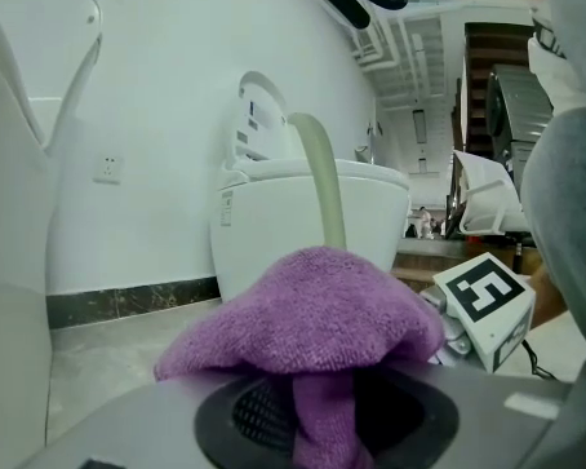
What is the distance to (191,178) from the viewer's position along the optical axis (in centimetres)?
69.4

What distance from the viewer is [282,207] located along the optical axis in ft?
1.546

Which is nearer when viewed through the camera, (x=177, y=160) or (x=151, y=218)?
(x=151, y=218)

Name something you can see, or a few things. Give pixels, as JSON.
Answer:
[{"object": "cloth", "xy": [315, 308]}]

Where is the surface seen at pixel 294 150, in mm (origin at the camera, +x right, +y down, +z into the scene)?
(5, -413, 929)

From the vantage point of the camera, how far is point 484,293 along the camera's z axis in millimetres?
114

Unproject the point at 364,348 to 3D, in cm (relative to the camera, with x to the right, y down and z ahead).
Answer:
(2.4, 3.9, 5.8)

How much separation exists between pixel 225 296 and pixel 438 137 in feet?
15.110

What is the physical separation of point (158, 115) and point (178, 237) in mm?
436

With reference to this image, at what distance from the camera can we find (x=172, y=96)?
1.942ft

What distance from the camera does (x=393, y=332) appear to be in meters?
0.062

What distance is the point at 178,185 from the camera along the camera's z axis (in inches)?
25.91

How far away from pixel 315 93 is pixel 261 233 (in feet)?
4.416

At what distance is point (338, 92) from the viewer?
62.81 inches

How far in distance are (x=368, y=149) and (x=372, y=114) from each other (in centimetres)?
105.9

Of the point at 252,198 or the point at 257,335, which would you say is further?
the point at 252,198

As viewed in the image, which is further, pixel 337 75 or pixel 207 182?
pixel 337 75

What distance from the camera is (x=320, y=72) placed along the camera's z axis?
135.0 cm
